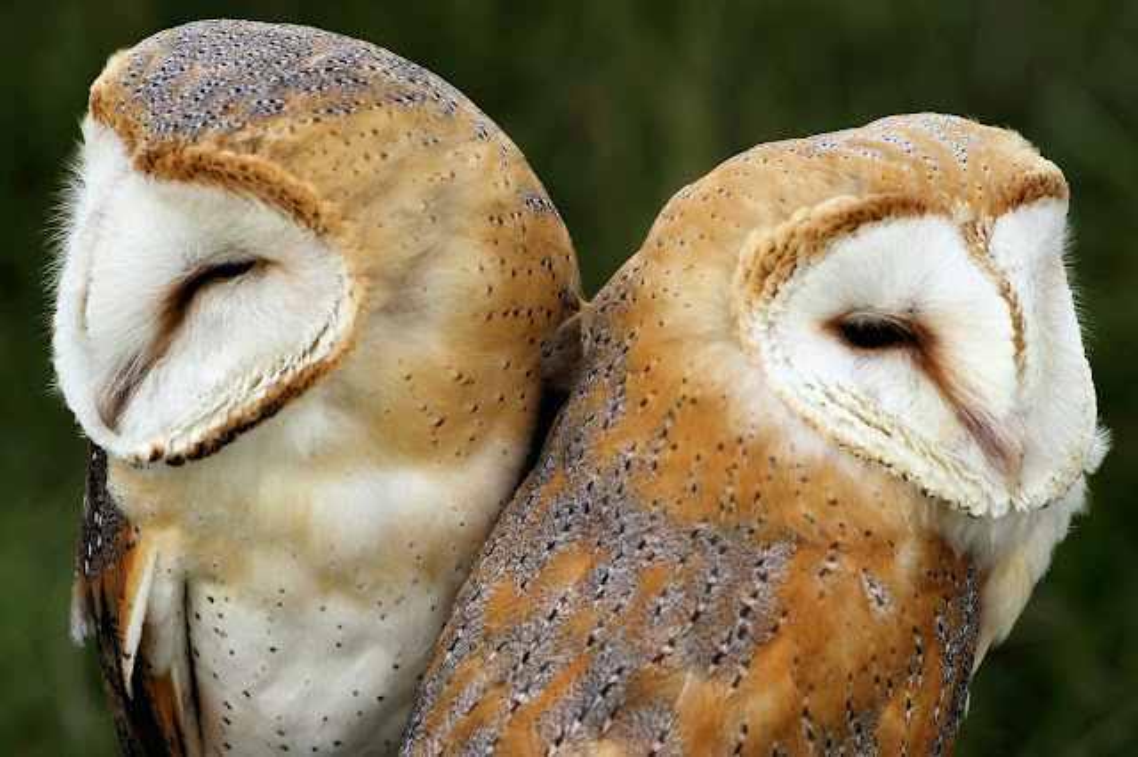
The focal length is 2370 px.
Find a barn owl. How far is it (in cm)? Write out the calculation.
Position in the image: (788, 466)
Endpoints: (511, 754), (1049, 162)
Size in pixels = √((1049 − 511)² + (754 − 162)²) = 800 px
True size ≈ 18.5 cm
Depth = focal length × true size / size in pixels = 2370 × 18.5 / 800 = 54.8 cm
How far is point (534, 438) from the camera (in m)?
0.605
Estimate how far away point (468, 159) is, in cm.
57.1
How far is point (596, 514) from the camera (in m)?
0.560
